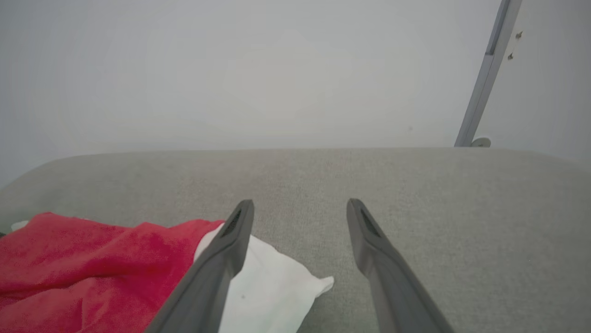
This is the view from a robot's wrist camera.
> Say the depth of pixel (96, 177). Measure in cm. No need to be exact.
40 cm.
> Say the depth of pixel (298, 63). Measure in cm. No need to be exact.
48 cm.
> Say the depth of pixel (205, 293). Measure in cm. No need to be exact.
6 cm.
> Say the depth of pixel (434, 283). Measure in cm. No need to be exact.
18 cm.
